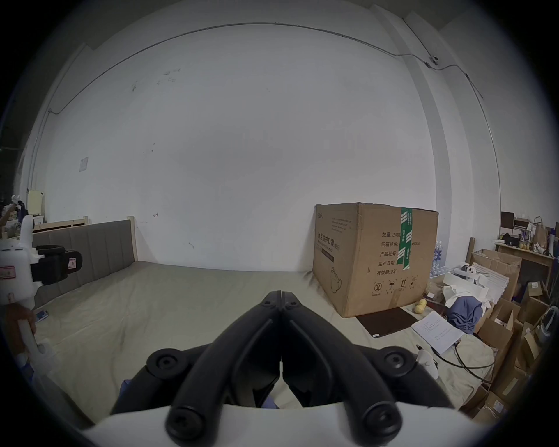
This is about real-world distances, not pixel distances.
(1) Next, the distance between the point at 398,179 and the point at 259,260. Tell me briefly.
Solution: I get 55.3 inches.
(2) What's the distance from my viewpoint to the point at 223,248? Tell me briefly.
Solution: 46.2 inches or so.
(3) What's the camera's distance to the point at 379,168? Tell me briefly.
Solution: 47.2 inches, roughly.
(4) Straight-line distance, the point at 322,343 to the point at 396,108? Tell me briefly.
Solution: Straight line: 80.1 inches.
